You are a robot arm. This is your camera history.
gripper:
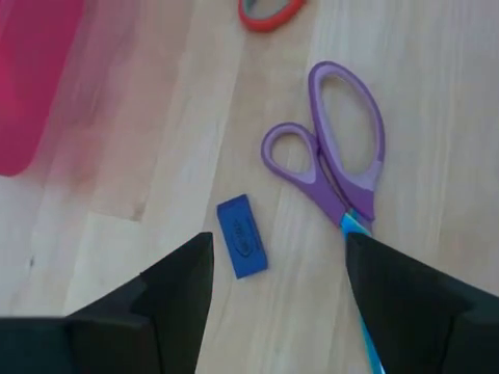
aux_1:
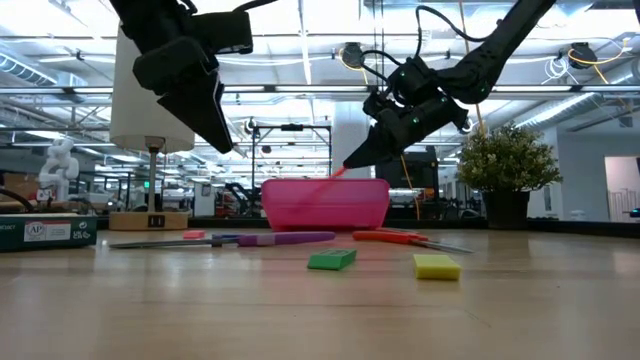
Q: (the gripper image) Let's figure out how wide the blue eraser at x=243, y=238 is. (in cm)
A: 2.1 centimeters
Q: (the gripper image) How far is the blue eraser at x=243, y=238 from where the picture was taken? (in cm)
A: 20.8 centimeters
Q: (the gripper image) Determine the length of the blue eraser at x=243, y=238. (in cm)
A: 4.9 centimeters
